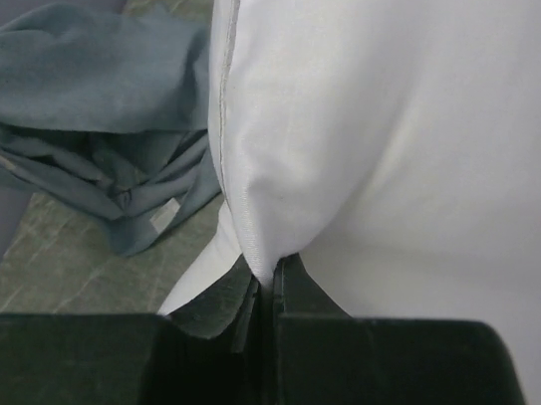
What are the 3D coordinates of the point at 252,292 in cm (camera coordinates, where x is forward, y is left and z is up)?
(9.3, 0.4, -2.1)

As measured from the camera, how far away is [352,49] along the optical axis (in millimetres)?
154

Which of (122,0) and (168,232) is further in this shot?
(122,0)

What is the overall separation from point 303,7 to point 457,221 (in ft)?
0.38

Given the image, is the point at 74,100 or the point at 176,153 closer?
the point at 74,100

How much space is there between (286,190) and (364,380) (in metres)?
0.11

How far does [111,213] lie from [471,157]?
445mm

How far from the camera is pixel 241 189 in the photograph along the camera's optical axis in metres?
0.13

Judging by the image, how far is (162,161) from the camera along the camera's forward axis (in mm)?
517

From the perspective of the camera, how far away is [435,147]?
176 millimetres

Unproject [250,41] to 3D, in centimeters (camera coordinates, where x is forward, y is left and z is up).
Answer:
(14.2, 0.7, 5.9)

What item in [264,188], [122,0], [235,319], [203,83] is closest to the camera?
[235,319]

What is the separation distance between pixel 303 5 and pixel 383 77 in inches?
1.73

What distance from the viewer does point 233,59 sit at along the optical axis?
13.9 centimetres

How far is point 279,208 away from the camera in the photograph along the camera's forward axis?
5.24 inches

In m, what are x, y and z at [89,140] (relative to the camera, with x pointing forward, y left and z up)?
(0.512, 0.234, 0.080)

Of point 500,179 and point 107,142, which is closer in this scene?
point 500,179

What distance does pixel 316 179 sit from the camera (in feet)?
0.47

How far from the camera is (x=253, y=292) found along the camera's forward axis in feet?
0.30

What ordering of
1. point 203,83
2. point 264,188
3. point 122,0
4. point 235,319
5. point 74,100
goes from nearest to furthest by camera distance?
point 235,319, point 264,188, point 74,100, point 203,83, point 122,0

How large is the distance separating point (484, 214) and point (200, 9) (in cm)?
54.4

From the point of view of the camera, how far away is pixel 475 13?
0.18 meters

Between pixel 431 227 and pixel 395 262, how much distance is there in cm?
2.4
